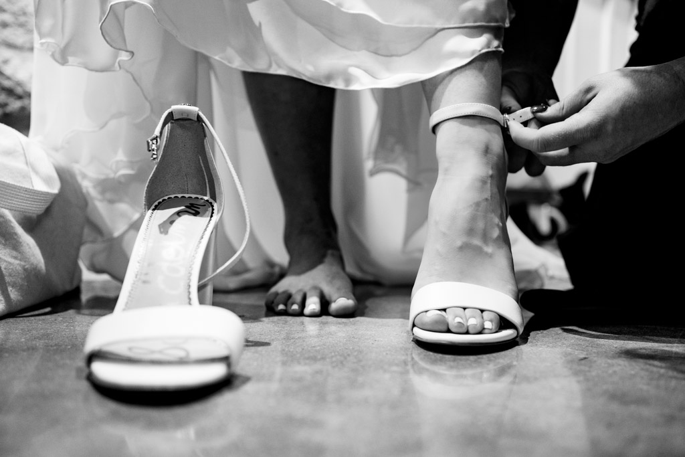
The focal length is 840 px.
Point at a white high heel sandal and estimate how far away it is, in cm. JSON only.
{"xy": [172, 273], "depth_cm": 51.9}
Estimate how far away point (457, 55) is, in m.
0.574
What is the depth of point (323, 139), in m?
0.729
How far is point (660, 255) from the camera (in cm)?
68.5
